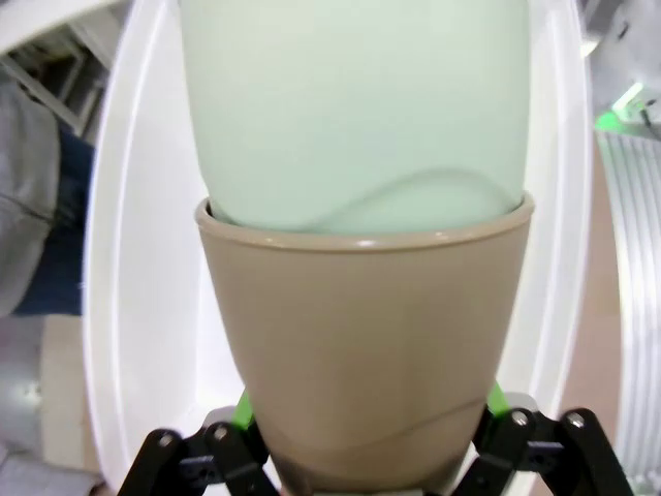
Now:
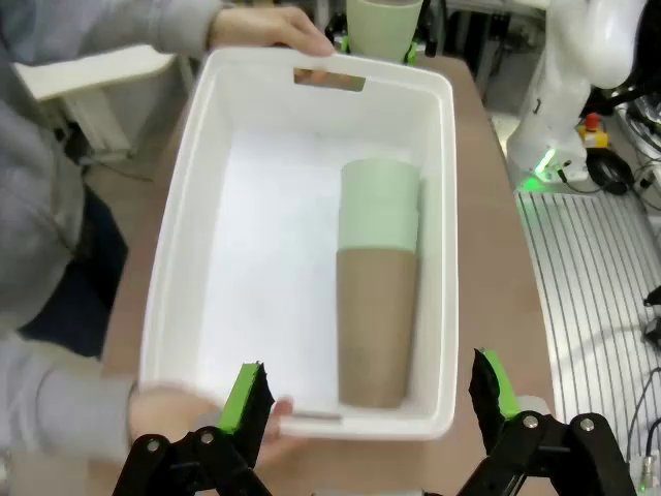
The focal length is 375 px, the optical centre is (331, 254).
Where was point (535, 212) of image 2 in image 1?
[610, 155]
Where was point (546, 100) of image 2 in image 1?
[635, 26]
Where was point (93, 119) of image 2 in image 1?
[103, 40]
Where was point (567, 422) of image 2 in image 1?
[618, 425]
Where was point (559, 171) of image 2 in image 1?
[642, 110]
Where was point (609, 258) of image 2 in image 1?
out of view
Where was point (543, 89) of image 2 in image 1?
[632, 11]
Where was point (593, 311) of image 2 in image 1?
out of view
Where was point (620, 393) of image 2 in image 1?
out of view
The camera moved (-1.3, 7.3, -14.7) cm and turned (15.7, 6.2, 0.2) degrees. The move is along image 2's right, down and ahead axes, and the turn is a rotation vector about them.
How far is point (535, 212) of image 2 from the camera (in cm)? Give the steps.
In image 1: (610, 155)
Lens distortion: too large to triangulate
Depth by eye ≈ 72.6 cm
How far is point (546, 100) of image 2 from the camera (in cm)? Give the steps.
In image 1: (635, 26)
Lens distortion: too large to triangulate
Depth by eye ≈ 63.7 cm
